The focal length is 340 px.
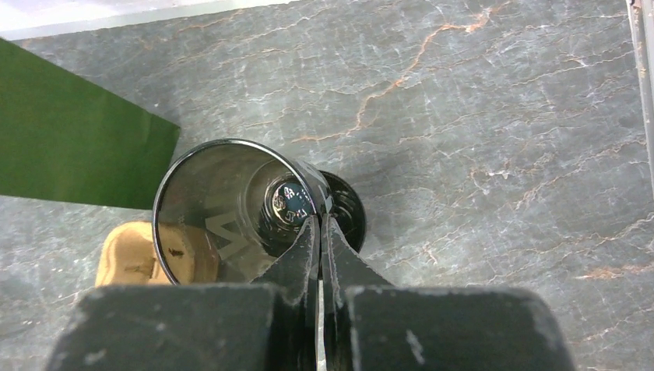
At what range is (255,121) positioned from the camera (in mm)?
409

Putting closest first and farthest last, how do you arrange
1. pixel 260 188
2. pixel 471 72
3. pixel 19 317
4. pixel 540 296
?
pixel 260 188 < pixel 540 296 < pixel 471 72 < pixel 19 317

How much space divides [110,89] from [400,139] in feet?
1.318

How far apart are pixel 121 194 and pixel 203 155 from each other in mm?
256

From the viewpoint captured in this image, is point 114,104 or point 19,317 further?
point 19,317

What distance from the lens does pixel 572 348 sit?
30.7cm

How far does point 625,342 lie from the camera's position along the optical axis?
30.0 cm

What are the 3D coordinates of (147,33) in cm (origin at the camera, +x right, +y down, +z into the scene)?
(-25.0, -21.1, 46.5)

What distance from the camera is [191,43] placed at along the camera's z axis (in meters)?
0.447

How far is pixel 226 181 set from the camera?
0.198 metres

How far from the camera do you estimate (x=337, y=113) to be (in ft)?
1.275

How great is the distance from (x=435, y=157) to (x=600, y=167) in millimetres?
154

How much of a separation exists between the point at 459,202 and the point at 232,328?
34.7 centimetres

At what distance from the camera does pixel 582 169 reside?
328 millimetres

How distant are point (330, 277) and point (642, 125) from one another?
1.294ft

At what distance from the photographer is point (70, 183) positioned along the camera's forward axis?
1.006 feet

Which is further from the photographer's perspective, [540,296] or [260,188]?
[540,296]

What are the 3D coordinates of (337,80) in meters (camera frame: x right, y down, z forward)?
(0.012, -0.123, 0.395)

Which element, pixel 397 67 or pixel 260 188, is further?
pixel 397 67

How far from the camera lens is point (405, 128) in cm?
37.0

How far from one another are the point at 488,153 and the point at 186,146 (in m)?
0.354

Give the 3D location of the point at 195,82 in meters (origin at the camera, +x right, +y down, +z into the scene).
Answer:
(-0.171, -0.134, 0.436)

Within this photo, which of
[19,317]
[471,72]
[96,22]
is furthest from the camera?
[96,22]
